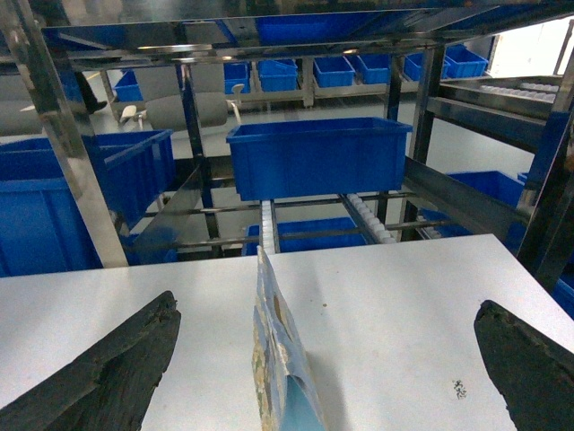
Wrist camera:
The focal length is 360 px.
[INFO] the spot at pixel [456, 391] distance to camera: 34.7cm
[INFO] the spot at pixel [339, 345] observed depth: 39.7cm
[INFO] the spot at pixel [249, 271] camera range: 50.6cm
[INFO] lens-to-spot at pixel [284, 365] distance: 20.0cm
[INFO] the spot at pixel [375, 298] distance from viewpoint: 45.5cm
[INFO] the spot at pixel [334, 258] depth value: 52.3cm
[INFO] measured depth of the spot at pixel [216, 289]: 48.0cm
